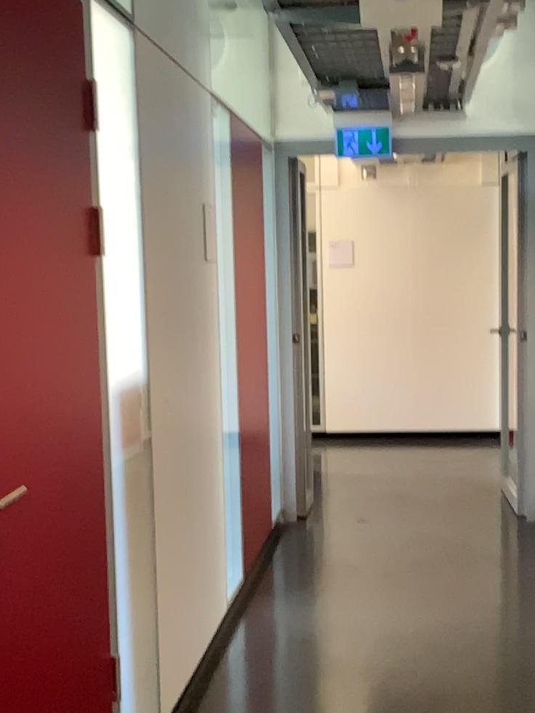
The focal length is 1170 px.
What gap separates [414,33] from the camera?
3825 millimetres

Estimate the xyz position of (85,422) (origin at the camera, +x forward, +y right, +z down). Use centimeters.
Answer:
(287, -44, 16)

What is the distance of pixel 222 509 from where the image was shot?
15.7 feet

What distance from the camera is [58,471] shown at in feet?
8.66

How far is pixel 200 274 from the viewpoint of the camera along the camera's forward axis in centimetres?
444

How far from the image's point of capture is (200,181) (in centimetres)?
447

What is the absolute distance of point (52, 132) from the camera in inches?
103

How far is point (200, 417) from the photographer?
4397mm

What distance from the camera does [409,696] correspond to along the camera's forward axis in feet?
12.9

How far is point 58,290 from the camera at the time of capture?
264cm

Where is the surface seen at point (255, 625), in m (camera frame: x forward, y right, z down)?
(4.81, -0.05, 1.11)
